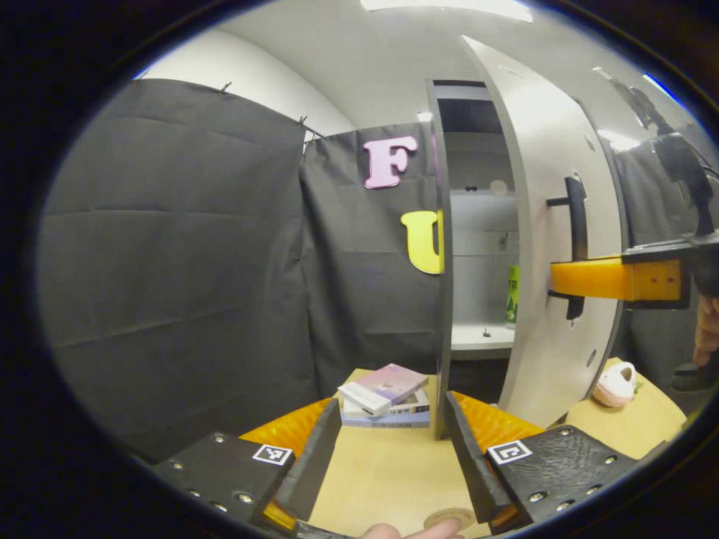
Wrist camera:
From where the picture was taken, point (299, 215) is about 115 cm away.
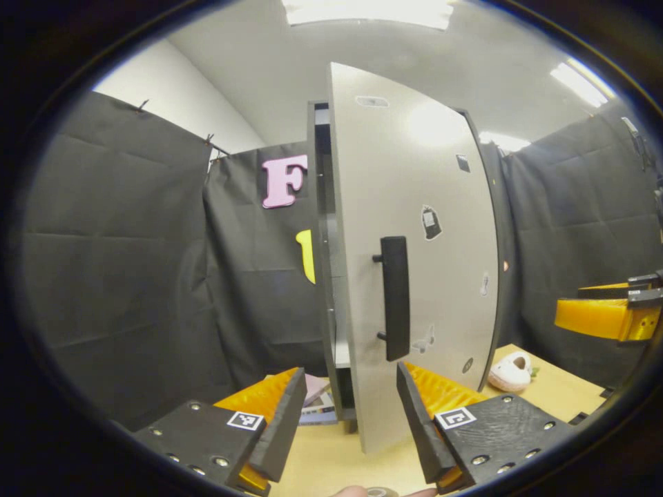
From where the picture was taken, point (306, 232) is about 60 cm away.
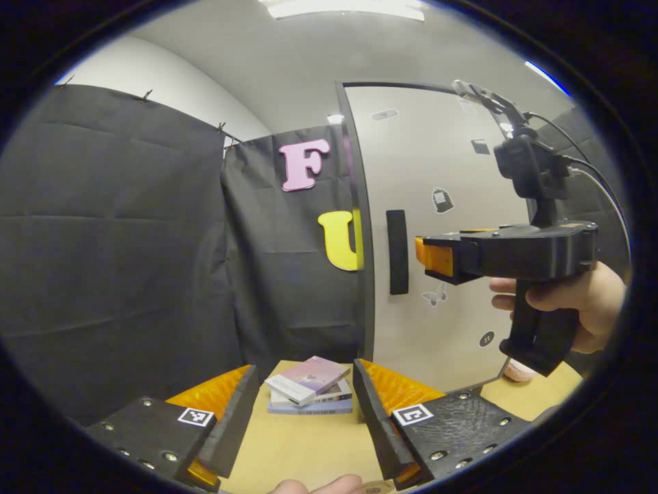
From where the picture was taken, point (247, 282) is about 102 cm away.
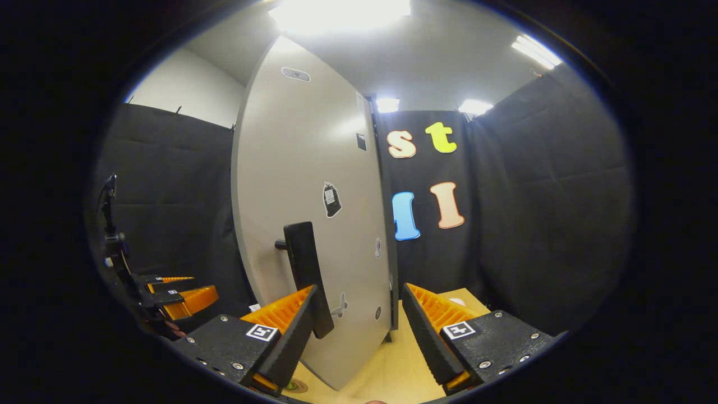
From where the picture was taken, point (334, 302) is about 21 cm away.
